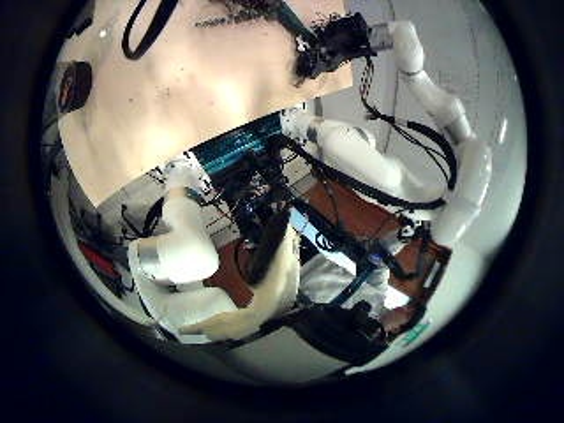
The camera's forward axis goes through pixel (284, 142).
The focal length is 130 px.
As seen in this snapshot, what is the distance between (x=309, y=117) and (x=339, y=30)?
293 mm

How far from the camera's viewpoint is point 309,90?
48.5cm

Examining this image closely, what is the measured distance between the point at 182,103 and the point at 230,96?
4.95 inches

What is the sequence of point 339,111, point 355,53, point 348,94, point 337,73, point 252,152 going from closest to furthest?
point 355,53
point 252,152
point 337,73
point 348,94
point 339,111

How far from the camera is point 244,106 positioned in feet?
1.207

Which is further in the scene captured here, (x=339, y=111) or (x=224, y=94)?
(x=339, y=111)

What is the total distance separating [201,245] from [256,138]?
0.373 metres

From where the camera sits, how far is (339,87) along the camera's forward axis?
1.909ft

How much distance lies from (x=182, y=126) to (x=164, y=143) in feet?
0.225

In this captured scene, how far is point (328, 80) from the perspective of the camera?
52.6 centimetres

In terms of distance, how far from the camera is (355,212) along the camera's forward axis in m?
1.260

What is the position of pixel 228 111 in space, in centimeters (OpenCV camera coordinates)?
(-15.4, -8.7, 34.7)

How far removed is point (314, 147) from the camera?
1.809 metres

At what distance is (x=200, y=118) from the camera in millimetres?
309

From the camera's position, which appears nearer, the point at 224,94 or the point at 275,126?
the point at 224,94

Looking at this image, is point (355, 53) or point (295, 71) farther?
point (295, 71)

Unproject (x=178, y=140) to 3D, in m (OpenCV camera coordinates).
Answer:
(-0.275, -0.009, 0.291)

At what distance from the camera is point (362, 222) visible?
1134 mm

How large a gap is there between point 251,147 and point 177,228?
35.1cm

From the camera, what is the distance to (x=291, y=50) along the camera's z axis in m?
0.384

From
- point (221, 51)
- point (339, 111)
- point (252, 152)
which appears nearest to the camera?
point (221, 51)

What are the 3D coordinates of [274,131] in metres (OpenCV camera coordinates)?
(-0.039, -0.047, 0.512)

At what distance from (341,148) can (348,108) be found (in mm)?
1077
